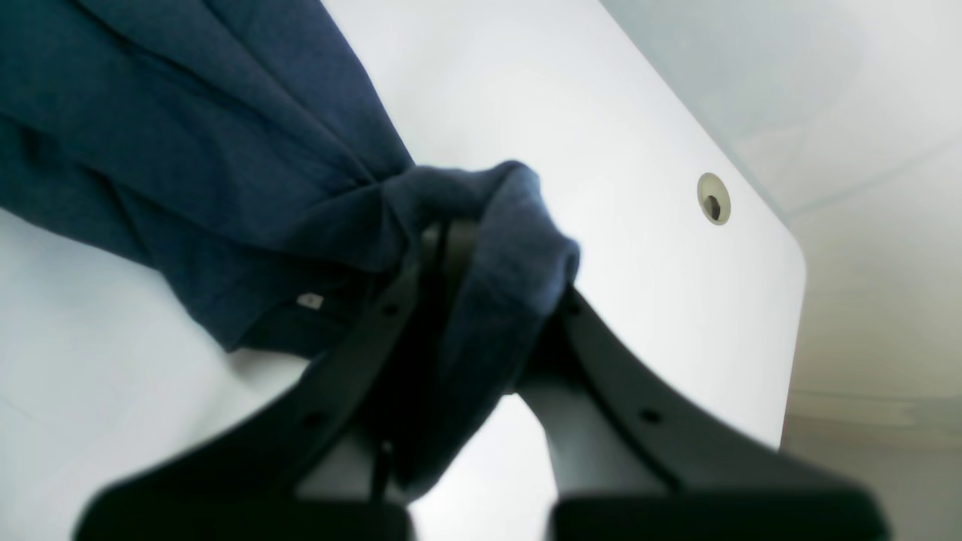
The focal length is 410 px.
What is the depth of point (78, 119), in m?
0.167
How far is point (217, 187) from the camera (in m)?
0.187
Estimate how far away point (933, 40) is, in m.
0.398
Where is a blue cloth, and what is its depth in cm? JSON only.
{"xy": [205, 155], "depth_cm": 18.7}
